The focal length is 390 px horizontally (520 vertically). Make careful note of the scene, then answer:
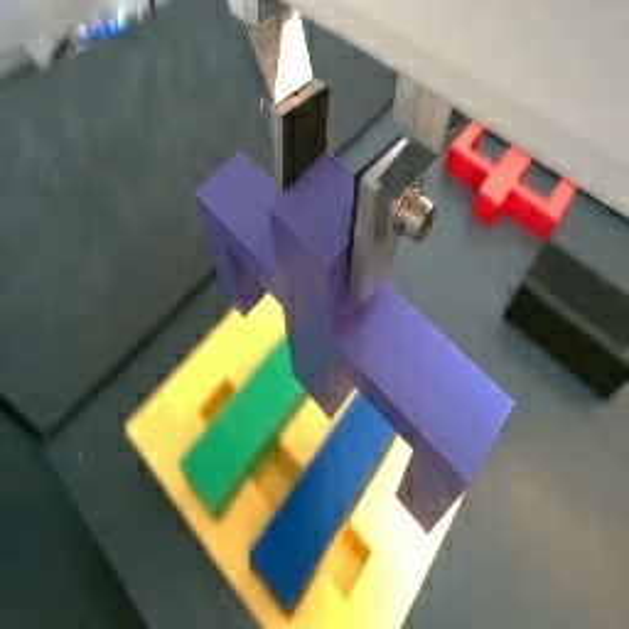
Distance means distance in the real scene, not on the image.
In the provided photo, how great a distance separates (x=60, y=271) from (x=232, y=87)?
23.8 cm

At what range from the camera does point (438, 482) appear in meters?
0.15

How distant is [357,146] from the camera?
56.6 centimetres

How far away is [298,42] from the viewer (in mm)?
129

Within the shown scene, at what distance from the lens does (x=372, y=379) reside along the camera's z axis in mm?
150

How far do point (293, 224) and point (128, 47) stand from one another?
1.130ft

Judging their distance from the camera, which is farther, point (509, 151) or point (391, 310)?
point (509, 151)

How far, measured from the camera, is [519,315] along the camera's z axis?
1.386 feet

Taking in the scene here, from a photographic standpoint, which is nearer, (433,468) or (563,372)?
(433,468)

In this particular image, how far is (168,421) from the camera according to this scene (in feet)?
1.04

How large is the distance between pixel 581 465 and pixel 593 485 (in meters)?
0.01

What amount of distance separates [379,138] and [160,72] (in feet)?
1.04

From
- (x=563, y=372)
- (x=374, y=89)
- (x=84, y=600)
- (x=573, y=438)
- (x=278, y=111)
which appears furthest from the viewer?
(x=374, y=89)

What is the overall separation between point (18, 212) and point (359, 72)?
451mm

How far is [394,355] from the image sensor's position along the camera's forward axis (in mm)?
154

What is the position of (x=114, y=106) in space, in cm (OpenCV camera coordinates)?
(-18.9, -15.5, 37.4)

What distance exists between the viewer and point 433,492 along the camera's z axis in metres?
0.16

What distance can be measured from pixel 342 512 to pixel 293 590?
4.9 centimetres

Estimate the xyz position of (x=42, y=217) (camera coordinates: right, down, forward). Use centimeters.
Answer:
(-23.9, -6.8, 34.5)

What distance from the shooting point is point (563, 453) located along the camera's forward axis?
370 millimetres

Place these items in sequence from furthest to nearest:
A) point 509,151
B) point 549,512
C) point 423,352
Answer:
point 509,151, point 549,512, point 423,352

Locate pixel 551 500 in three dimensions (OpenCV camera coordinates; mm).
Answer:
(225, 126, 351)
